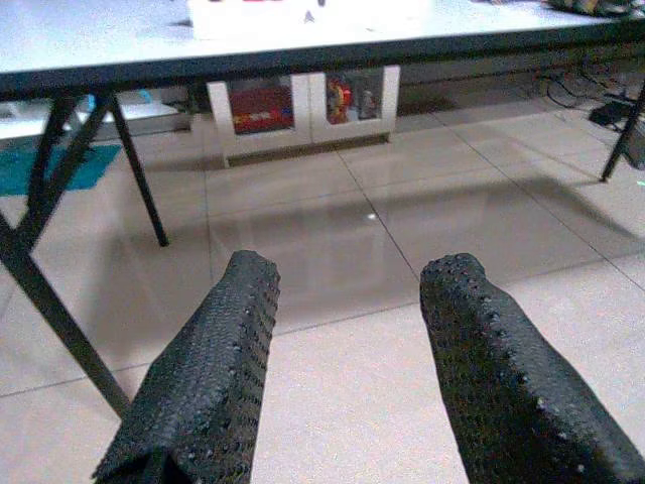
[request] Say the depth of the surface at (365, 217). Report lengths in meters. Tell me briefly.
[reply] Somewhere near 1.333 metres.
[request] How far does the surface at (304, 333) lie from the point of view of this shot in meters? Tell me briefly.
[reply] I'd estimate 1.009 metres.
[request] Report the depth value at the surface at (349, 465). Report lengths in meters. Tell me briefly.
[reply] Approximately 0.782 metres.
[request] Please report the distance between the lens and the surface at (40, 378). Report lengths in meters. Tell me briefly.
[reply] Estimated at 0.938 metres.
[request] Compared to the surface at (63, 381), how much farther from the lens is the surface at (592, 280) in meters? Tell me briefly.
[reply] Looks like 0.168 metres.
[request] does the surface at (346, 102) exceed 2.5 metres in distance from the camera
[reply] No
[request] Find the distance between the surface at (346, 102) and the surface at (40, 378). Report lengths in meters. Tell me briefly.
[reply] Straight line: 1.280 metres.
[request] Next, the distance between the surface at (349, 465) and the surface at (365, 217). Report lengths in meters. Tell me briefly.
[reply] My estimate is 0.751 metres.
